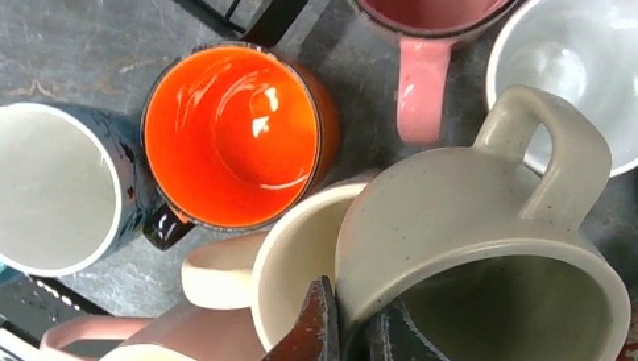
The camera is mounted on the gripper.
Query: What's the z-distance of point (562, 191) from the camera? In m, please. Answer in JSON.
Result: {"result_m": 0.108}
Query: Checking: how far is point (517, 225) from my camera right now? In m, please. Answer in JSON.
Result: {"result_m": 0.109}
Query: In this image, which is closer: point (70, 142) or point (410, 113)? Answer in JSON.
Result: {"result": "point (410, 113)"}
